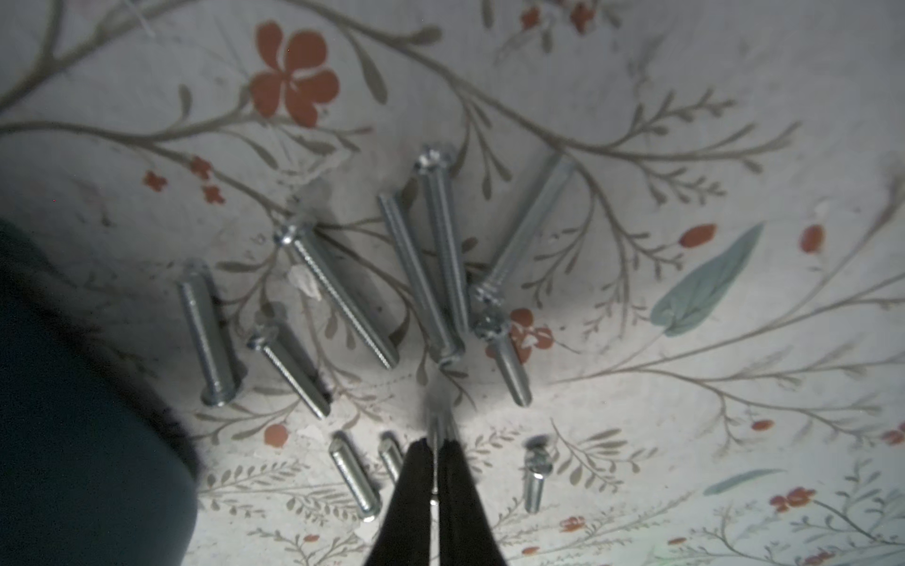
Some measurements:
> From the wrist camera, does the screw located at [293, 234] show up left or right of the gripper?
left
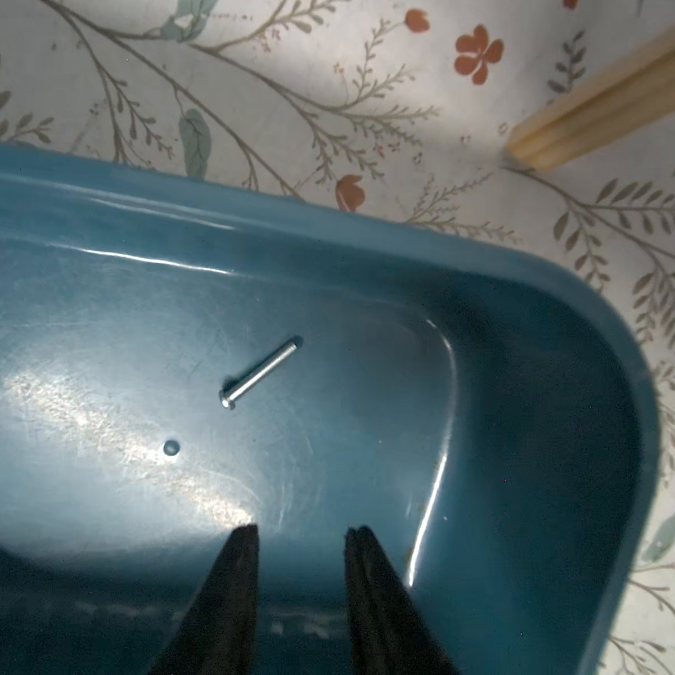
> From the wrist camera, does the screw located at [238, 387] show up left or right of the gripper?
left
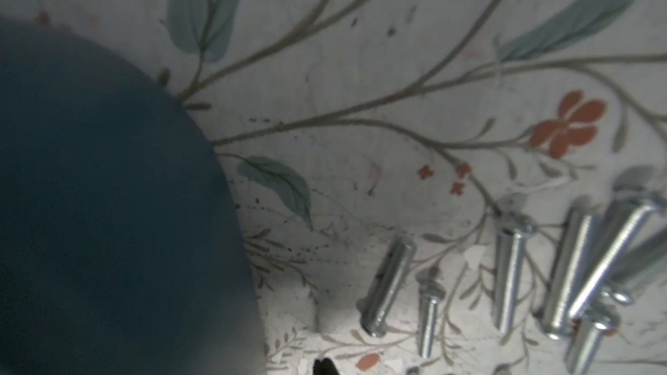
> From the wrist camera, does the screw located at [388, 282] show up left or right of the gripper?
right
